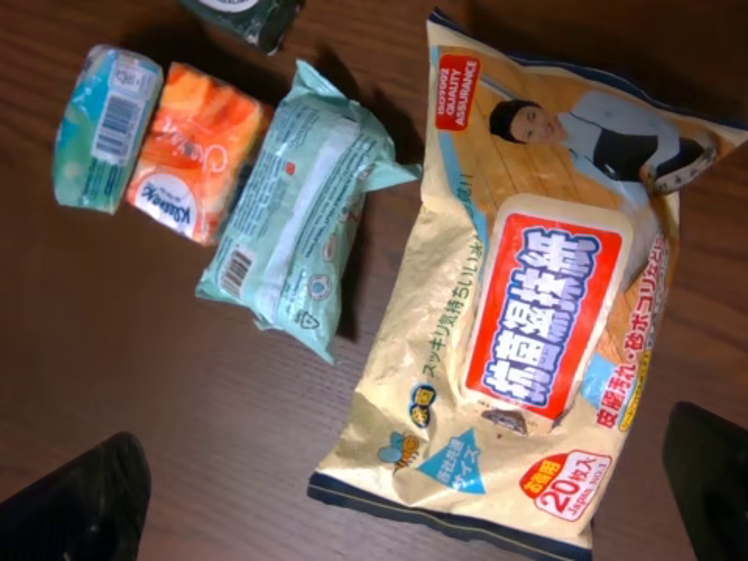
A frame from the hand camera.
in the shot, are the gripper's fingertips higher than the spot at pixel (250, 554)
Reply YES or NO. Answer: YES
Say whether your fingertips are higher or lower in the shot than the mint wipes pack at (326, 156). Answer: lower
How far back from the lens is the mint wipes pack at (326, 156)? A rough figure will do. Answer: 22 cm
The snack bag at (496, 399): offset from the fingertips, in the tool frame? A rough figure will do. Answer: right 4 cm, down 6 cm and forward 10 cm
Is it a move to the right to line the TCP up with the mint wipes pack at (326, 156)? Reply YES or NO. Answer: NO
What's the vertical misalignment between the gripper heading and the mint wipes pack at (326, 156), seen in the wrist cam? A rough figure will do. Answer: up 3 cm
